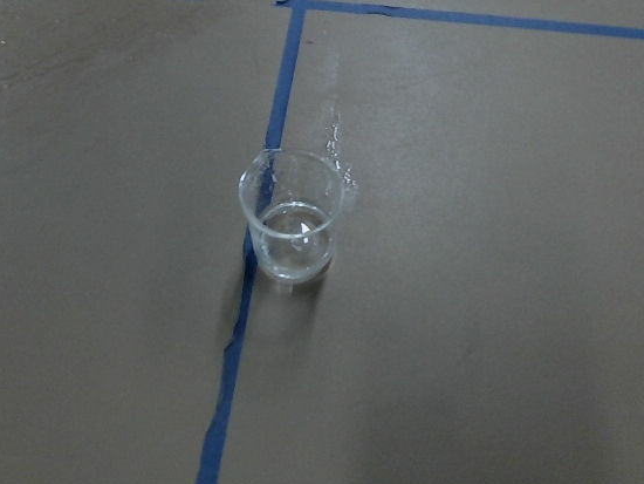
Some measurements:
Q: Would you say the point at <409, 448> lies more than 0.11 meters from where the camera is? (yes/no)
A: yes
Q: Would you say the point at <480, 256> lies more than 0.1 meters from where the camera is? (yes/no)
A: yes
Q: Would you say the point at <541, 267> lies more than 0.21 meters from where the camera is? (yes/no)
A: yes
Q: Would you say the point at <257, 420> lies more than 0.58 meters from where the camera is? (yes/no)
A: no
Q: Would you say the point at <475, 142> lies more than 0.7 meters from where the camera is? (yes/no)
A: no
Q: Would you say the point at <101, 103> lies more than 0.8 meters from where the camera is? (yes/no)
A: no
